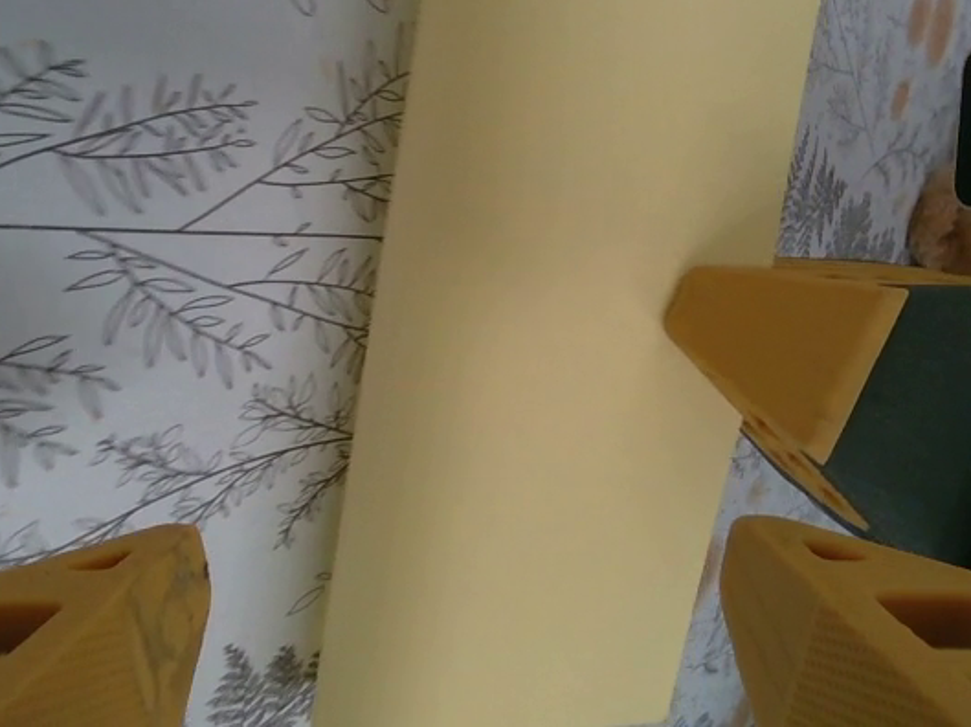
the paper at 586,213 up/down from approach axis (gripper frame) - 3 centimeters up.
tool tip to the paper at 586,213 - 7 centimeters.
